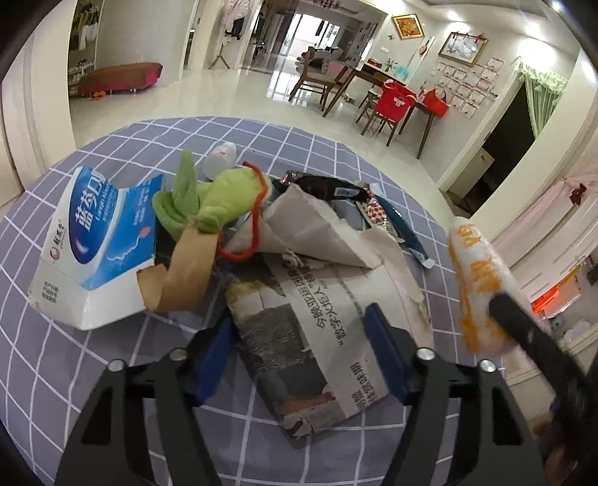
Is the spot at pixel (387, 431) nearer the camera than the spot at pixel (401, 221), or is it the reverse?

The spot at pixel (387, 431)

Compute the depth difference, the spot at pixel (253, 127) minus the spot at pixel (355, 434). [m] Round it.

Approx. 0.15m

Is it the case that the spot at pixel (292, 60) is closer to the camera than the spot at pixel (486, 235)?

No

What is the depth value of the spot at pixel (307, 304)? [m] Round it.

Approx. 0.11m

